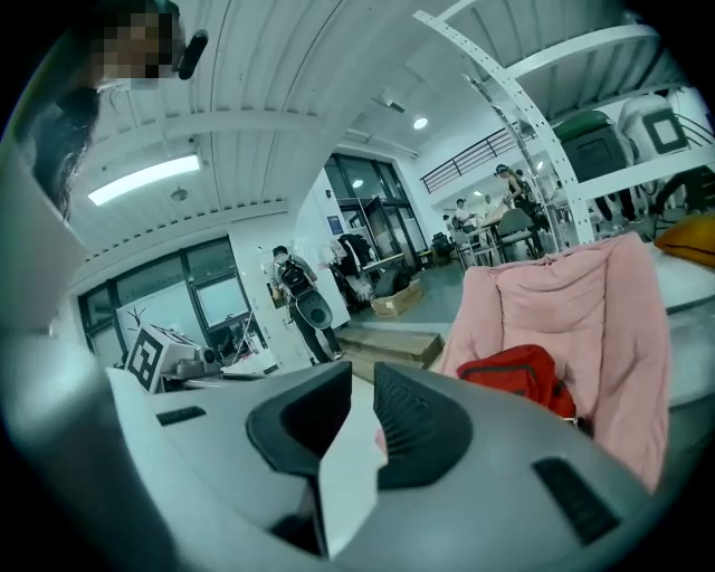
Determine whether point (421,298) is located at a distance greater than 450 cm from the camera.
nope
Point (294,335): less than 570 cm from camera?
yep
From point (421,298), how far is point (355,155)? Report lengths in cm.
478.4
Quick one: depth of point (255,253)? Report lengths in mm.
2475
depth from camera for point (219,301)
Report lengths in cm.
241.9
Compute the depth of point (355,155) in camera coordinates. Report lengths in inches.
178.3
